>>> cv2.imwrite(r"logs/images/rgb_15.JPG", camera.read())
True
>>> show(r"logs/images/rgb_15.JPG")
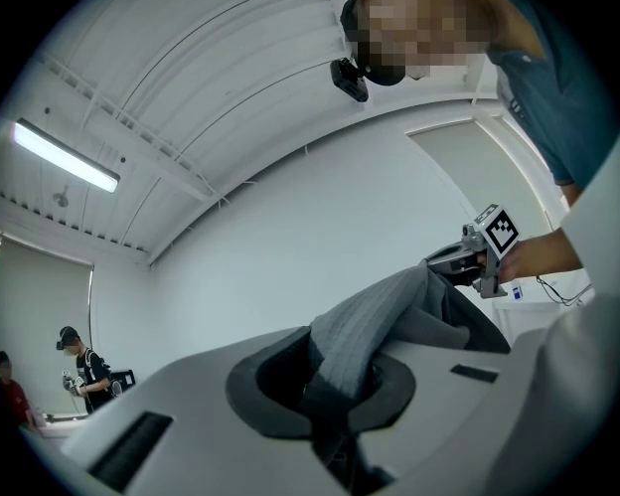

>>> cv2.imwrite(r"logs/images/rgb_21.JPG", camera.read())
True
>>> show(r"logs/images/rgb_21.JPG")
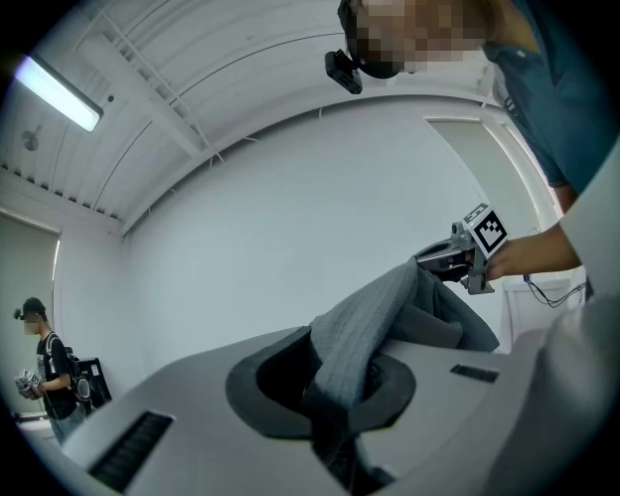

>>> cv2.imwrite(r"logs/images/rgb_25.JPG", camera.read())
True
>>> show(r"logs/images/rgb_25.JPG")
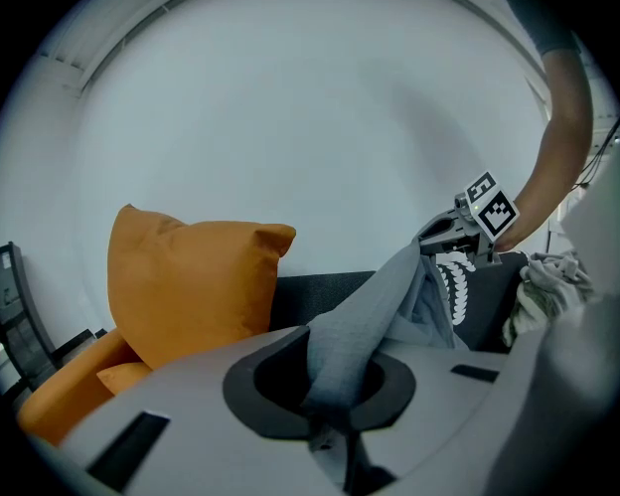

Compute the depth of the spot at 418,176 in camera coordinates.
0.337 m
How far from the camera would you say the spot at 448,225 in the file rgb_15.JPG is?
0.806 m
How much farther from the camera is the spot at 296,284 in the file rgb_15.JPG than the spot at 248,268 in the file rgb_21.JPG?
0.140 m
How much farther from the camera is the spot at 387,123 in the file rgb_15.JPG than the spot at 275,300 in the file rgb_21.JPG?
0.299 m
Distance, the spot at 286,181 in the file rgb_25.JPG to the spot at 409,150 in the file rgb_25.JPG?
0.355 m
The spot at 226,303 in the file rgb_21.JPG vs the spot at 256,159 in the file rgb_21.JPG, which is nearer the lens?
the spot at 226,303 in the file rgb_21.JPG
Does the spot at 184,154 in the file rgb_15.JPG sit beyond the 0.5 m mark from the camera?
yes
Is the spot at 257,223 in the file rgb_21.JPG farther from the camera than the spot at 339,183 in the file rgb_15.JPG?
no
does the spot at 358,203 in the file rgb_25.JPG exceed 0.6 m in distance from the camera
no
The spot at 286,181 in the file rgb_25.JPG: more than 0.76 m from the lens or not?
no
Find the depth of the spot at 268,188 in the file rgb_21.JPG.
1.016 m
